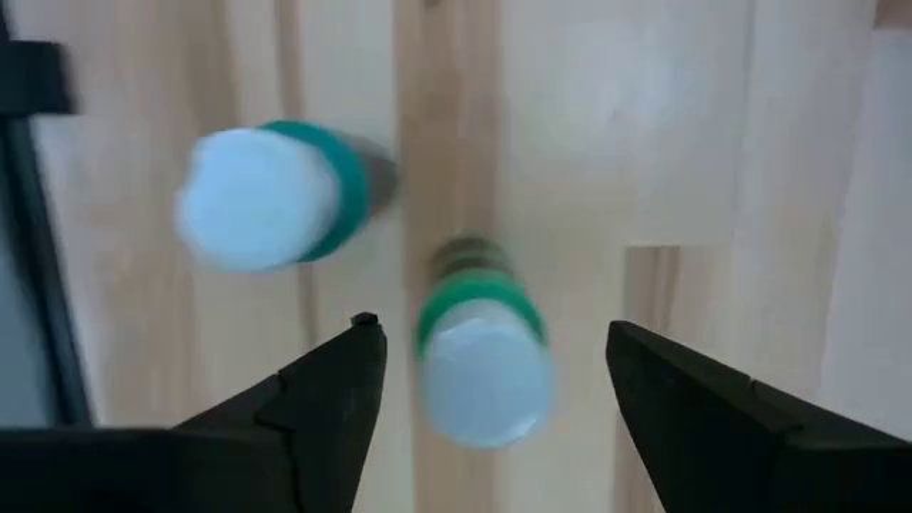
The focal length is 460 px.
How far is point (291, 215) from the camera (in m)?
0.086
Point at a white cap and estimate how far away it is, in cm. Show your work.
Pixel: (258, 197)
Edge pixels: (234, 269), (280, 136)
Size in pixels = √((280 - 234)² + (269 - 136)²) = 141 px
Physical size ≈ 2.7 cm
Distance from the camera = focal length × physical size / size in pixels = 460 × 2.7 / 141 = 8.8 cm
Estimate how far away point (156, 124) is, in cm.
17.8
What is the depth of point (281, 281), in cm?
19.1
